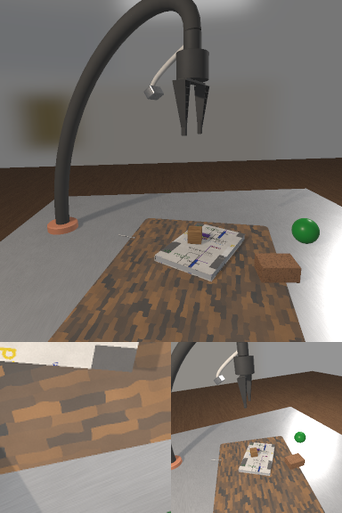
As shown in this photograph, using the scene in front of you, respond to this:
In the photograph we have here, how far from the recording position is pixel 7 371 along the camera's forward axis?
1.466 feet

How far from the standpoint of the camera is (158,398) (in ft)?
1.542

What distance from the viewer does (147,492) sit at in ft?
1.707

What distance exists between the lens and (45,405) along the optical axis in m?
0.466

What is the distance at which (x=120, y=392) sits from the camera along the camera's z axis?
1.524 feet
